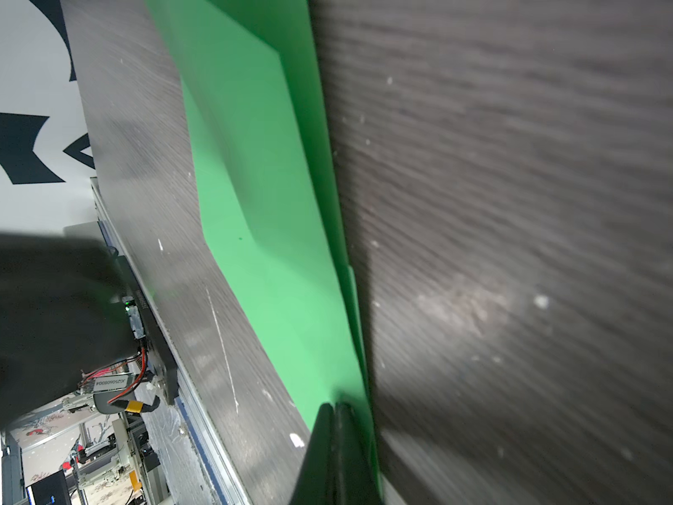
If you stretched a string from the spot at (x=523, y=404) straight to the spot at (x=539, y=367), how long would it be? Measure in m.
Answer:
0.008 metres
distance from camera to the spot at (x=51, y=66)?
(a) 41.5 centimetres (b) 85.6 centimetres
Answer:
a
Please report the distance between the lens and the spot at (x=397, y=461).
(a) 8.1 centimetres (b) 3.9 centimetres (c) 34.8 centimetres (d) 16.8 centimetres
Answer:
a
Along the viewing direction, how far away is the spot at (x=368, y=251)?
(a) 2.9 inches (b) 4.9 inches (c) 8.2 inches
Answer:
a
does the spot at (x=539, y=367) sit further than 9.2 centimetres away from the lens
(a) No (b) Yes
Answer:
a
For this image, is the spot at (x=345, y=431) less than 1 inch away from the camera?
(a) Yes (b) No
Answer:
b
